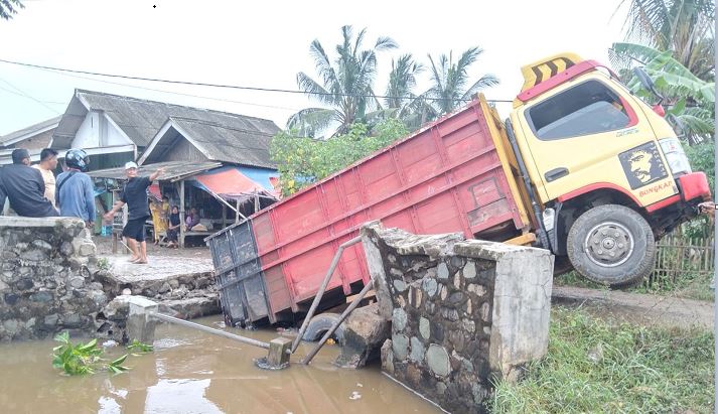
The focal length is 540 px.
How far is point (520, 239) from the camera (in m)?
6.336
